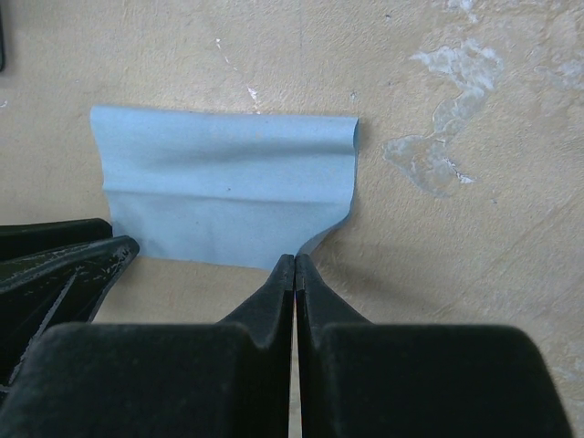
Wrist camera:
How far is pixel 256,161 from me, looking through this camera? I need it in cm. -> 16.8 centimetres
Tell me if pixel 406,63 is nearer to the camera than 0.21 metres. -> yep
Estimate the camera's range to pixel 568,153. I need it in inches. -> 5.3 inches
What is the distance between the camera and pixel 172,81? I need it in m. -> 0.172 metres
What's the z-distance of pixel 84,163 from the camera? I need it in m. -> 0.199 metres
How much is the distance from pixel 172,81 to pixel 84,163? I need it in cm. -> 7.4 centimetres
